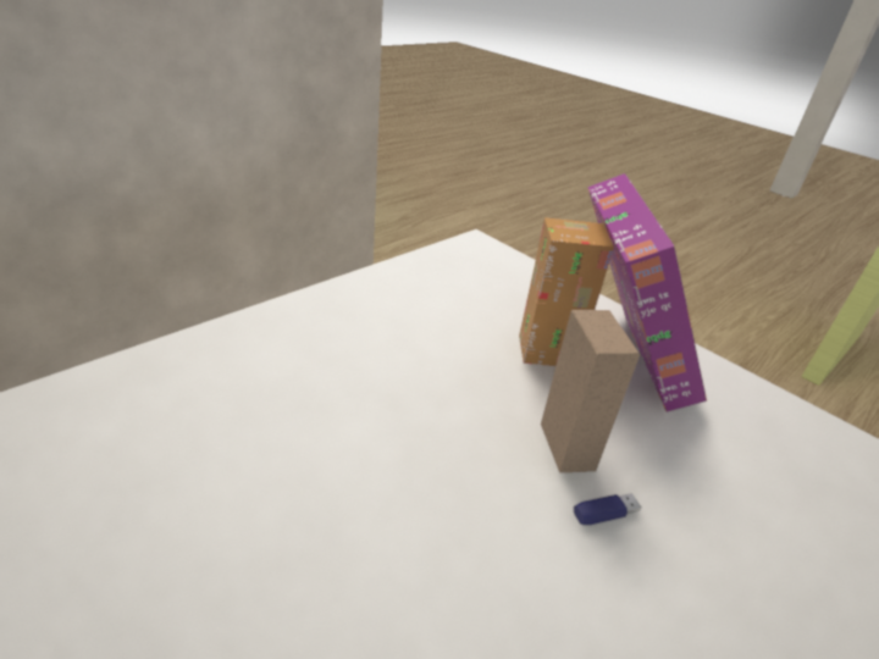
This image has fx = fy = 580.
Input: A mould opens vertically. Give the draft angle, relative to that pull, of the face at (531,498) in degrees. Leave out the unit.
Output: 90
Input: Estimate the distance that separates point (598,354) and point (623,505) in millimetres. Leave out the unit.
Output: 107
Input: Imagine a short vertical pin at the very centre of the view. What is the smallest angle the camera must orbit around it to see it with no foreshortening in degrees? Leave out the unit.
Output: 35
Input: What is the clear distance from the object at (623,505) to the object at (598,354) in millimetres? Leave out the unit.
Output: 25
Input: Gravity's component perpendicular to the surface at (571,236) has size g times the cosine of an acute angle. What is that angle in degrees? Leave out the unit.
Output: 1
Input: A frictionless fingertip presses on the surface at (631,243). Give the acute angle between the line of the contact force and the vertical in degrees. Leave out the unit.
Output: 28
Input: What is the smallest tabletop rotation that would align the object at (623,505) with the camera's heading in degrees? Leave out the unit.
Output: 68
